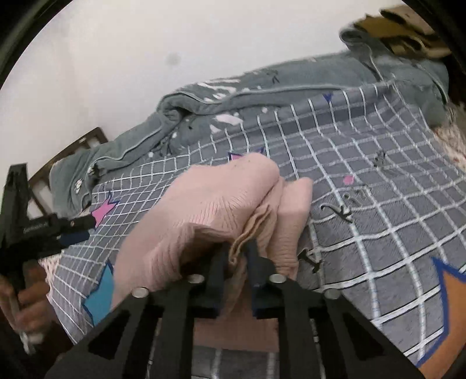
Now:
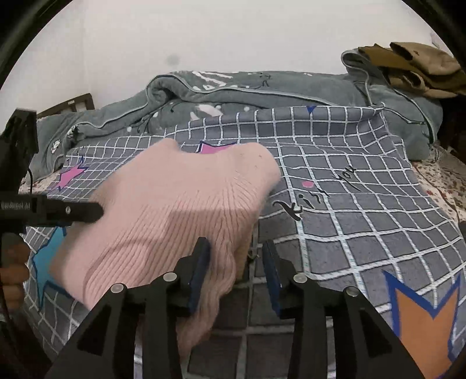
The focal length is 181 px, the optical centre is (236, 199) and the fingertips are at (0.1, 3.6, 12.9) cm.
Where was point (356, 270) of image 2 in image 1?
[409, 260]
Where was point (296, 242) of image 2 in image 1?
[354, 246]
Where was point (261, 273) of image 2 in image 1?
[331, 279]
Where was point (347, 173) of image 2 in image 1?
[380, 158]
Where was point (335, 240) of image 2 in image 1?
[387, 234]
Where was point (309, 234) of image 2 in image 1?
[363, 234]
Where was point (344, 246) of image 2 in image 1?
[395, 238]
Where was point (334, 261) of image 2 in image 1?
[389, 256]
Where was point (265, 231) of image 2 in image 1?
[322, 238]
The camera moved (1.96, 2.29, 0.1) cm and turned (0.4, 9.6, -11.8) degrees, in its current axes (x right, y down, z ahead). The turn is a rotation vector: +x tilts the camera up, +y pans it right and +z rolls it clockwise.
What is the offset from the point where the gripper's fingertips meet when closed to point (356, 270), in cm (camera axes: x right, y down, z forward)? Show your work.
Same point in image 1: (409, 260)
Lens distortion: too large to triangulate
Depth ~ 11.0 cm
Right of the camera ~ 9.4 cm
Down from the camera ~ 5.6 cm
Offset = (right, down, depth) - fingertips = (9.4, 5.6, 11.0) - (0.1, 3.6, 12.9) = (9.3, 2.0, -1.9) cm
Between the fingers? no
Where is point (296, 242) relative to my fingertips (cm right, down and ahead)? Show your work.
Same point in image 1: (354, 246)
Lens distortion: too large to triangulate
Depth ~ 14.3 cm
Right of the camera ~ 5.0 cm
Down from the camera ~ 3.7 cm
Offset = (right, down, depth) - fingertips = (5.0, 3.7, 14.3) - (0.1, 3.6, 12.9) = (4.9, 0.1, 1.4) cm
Between the fingers? maybe
